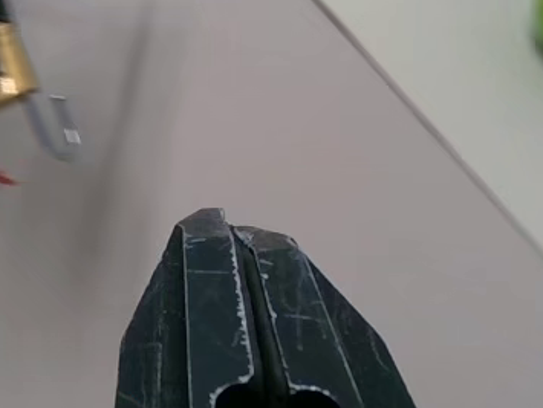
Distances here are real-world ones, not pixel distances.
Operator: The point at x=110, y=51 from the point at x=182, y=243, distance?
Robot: 0.272m.
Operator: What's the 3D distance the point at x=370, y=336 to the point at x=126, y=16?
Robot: 0.315m.
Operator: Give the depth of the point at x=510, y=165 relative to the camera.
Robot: 0.323m.
